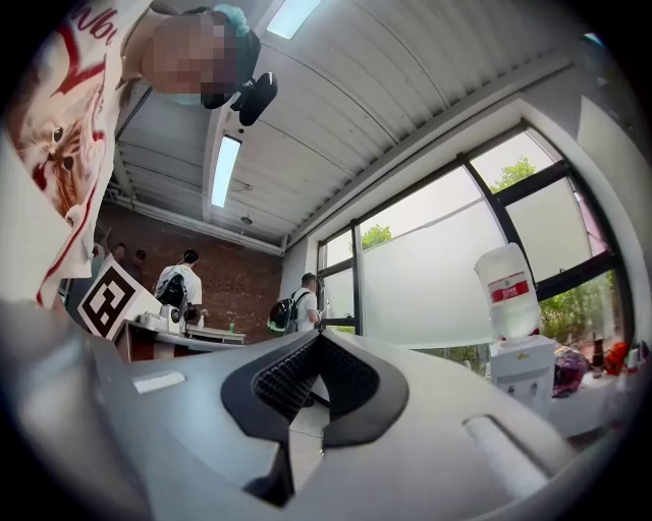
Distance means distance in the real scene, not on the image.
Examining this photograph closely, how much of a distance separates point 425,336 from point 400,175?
5.475 ft

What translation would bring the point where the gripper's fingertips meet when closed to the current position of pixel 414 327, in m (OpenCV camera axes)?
(0.857, 0.648, 1.167)

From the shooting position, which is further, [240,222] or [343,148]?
[240,222]

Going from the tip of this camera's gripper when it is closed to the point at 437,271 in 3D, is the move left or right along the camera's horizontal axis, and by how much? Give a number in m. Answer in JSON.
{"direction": "right", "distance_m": 1.047}

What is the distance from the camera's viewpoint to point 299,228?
9.957ft

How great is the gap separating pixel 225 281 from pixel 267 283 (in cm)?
85.4

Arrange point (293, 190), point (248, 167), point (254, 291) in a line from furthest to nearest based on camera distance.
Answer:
point (254, 291), point (293, 190), point (248, 167)

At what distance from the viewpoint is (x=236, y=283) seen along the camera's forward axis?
9.056ft

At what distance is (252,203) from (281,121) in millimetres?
1443

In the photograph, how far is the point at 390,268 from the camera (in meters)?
1.681

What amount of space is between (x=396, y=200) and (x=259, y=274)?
286.2cm

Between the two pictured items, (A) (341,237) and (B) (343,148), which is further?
(A) (341,237)

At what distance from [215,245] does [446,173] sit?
3.822 metres

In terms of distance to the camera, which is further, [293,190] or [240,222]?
[240,222]

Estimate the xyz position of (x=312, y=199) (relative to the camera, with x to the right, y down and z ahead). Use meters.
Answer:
(-0.200, -0.847, 2.339)

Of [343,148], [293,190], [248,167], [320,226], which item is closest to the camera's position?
[343,148]

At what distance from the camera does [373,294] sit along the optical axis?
1.780 m

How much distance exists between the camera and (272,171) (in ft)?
6.029

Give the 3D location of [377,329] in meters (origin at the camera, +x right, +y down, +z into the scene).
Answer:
(0.590, 0.851, 1.588)

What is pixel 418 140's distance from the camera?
1.203 metres

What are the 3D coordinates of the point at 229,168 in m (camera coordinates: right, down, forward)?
(-1.033, -0.929, 1.393)

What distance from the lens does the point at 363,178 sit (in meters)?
1.789

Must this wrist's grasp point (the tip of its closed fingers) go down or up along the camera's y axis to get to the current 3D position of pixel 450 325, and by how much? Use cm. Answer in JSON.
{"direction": "down", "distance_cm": 54.5}

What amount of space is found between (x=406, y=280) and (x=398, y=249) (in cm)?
36.3

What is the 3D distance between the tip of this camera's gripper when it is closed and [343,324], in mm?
2015

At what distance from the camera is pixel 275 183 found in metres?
2.034

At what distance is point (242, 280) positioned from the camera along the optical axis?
9.361ft
